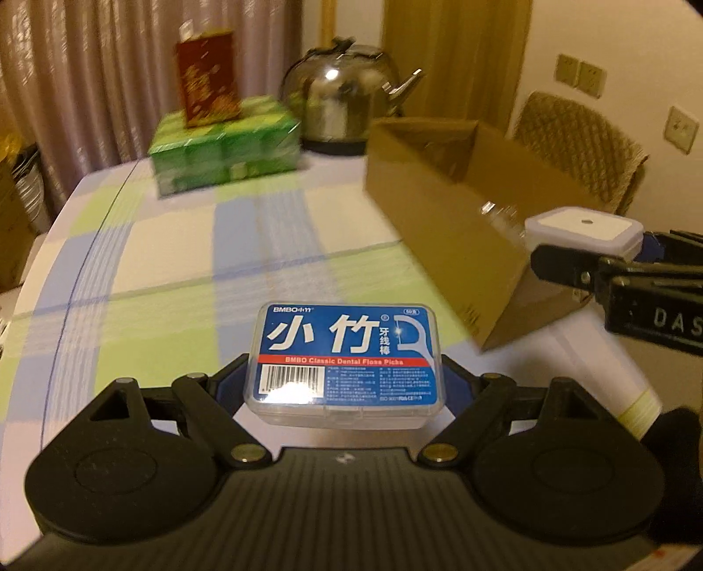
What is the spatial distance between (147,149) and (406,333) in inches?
64.50

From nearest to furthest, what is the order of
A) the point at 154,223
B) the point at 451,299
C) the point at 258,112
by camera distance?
the point at 451,299 → the point at 154,223 → the point at 258,112

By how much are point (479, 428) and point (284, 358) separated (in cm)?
8.5

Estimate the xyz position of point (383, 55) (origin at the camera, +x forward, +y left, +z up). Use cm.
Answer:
(57.4, -7.8, 48.3)

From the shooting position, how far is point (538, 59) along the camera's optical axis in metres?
0.708

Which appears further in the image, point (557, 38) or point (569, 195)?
point (557, 38)

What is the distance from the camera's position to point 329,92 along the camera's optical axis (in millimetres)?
573

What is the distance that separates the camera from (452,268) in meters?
0.341

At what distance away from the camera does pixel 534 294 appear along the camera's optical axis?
10.77 inches

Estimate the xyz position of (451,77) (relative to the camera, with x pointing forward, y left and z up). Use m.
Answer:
(0.759, -0.293, 0.578)

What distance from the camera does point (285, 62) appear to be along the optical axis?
4.161 feet

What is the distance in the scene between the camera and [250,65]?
3.984 ft

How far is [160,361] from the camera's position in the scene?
0.955 ft

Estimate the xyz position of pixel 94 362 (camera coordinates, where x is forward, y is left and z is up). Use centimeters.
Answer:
(27.6, 27.9, -8.8)

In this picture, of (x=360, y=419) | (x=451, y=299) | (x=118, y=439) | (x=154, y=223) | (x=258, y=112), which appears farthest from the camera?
(x=258, y=112)

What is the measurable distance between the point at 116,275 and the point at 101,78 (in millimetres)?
1277

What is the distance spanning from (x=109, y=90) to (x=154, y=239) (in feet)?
3.979

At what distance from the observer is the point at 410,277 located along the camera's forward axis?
0.403 metres

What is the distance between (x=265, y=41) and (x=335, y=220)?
1248 millimetres

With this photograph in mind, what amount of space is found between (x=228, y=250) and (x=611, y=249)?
41.8 centimetres

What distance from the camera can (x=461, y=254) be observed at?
31.9 cm

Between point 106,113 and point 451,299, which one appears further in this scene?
point 106,113

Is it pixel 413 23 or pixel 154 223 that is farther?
pixel 413 23
